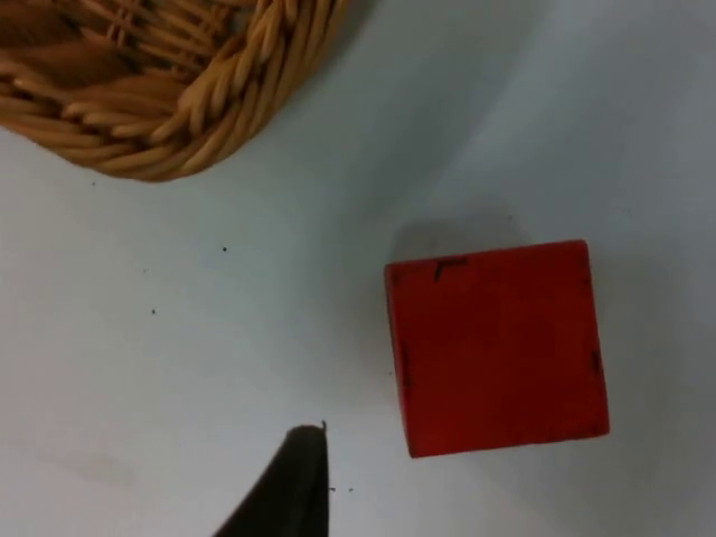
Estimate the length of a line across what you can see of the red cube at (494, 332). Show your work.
Physical size ~ 4.8 cm
Endpoints: (484, 250), (509, 447)
Size in the image = sqrt((509 - 484)**2 + (447 - 250)**2) = 199 px
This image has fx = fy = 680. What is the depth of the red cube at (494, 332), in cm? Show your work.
Depth = focal length * physical size / size in the image = 680 * 4.8 / 199 = 16.4 cm
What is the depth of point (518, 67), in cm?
21.8
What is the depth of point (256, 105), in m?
0.157
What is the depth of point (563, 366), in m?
0.166
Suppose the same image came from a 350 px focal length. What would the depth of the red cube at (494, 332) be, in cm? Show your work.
Depth = focal length * physical size / size in the image = 350 * 4.8 / 199 = 8.4 cm
